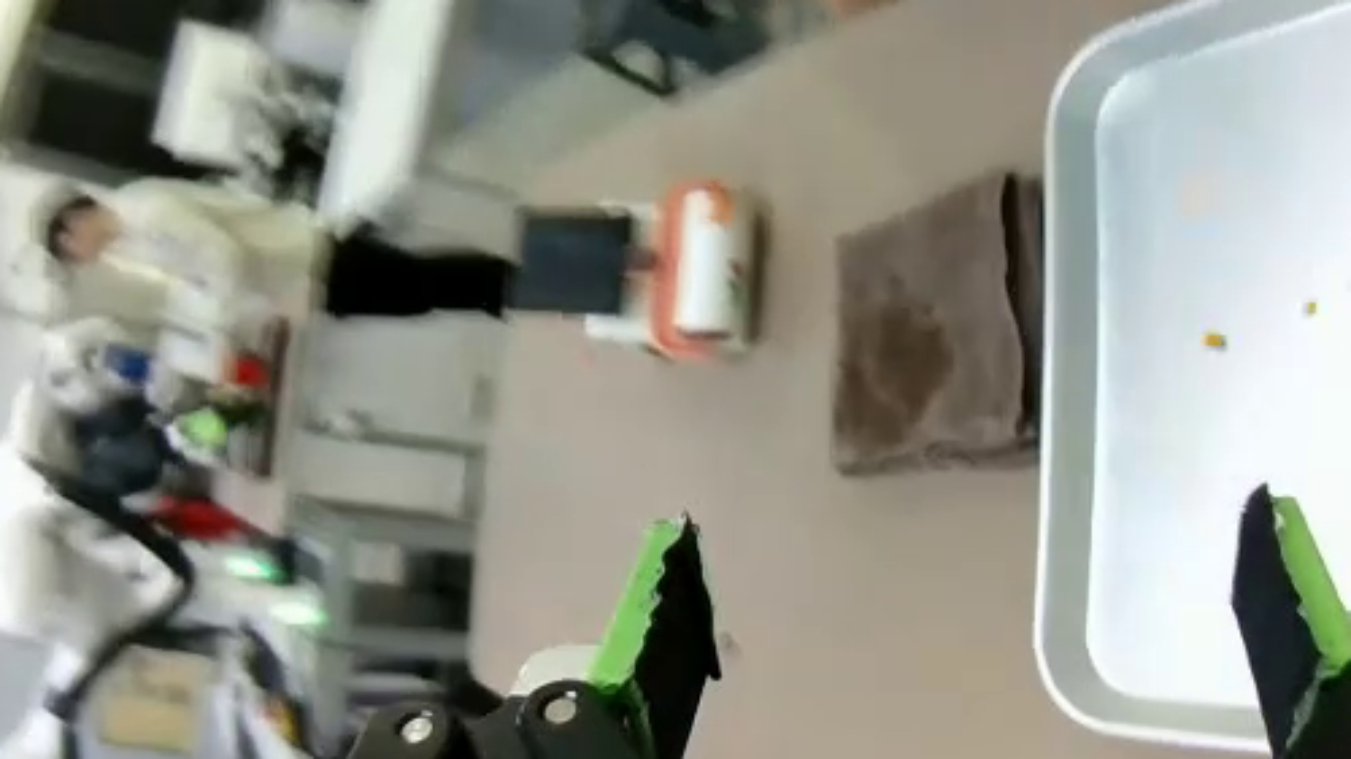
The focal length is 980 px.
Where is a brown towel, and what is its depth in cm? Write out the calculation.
Pixel: (941, 282)
Edge pixels: (934, 463), (942, 198)
Apparent span = √((942 - 934)² + (463 - 198)²) = 265 px
Real span ≈ 15.3 cm
Distance from the camera = focal length · real span / apparent span = 980 · 15.3 / 265 = 56.6 cm
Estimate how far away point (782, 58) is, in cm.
77.3
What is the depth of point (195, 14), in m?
4.381
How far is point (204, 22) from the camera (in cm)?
443.0
